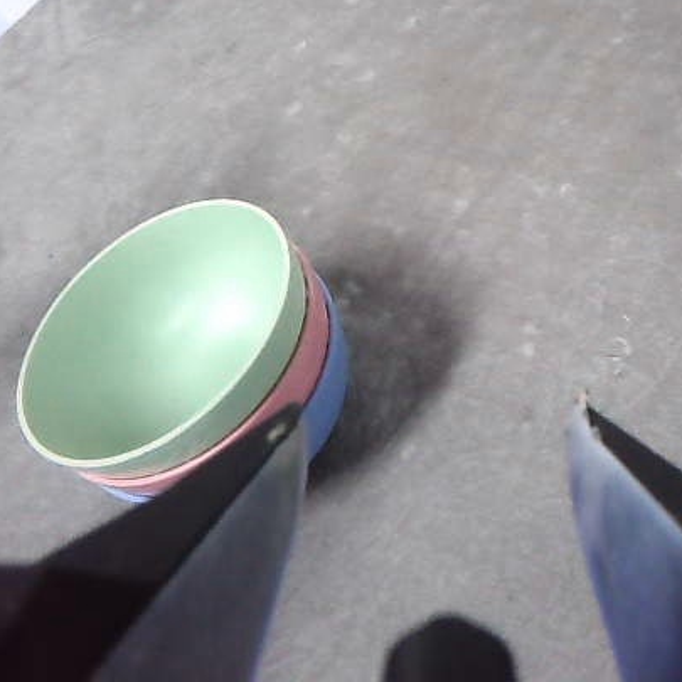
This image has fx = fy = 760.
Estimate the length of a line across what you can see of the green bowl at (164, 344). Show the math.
Physical span ≈ 14.6 cm
Opposite edges: (49, 457), (279, 227)
Span in the image = √((279 − 49)² + (457 − 227)²) = 325 px
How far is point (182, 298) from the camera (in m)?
0.445
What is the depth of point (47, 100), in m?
0.742
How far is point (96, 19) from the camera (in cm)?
81.4
